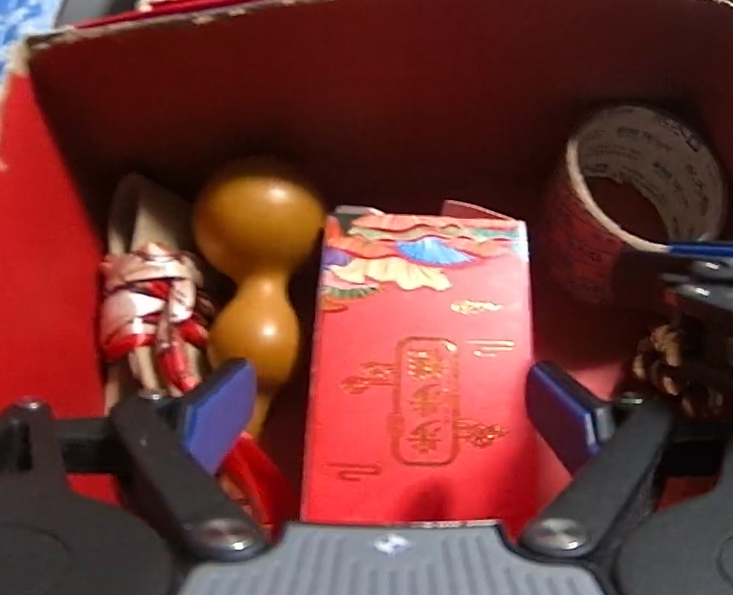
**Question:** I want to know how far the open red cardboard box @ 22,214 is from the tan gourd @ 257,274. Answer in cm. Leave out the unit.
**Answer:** 10.0

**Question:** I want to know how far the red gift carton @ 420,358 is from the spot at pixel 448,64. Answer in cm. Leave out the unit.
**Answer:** 11.4

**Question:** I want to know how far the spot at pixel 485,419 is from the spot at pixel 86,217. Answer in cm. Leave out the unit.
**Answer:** 18.2

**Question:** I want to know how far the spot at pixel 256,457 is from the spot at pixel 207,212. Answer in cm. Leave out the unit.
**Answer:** 10.0

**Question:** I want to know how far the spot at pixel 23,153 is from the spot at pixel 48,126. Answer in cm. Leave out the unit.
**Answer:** 2.5

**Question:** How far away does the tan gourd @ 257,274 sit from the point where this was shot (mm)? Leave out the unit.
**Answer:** 232

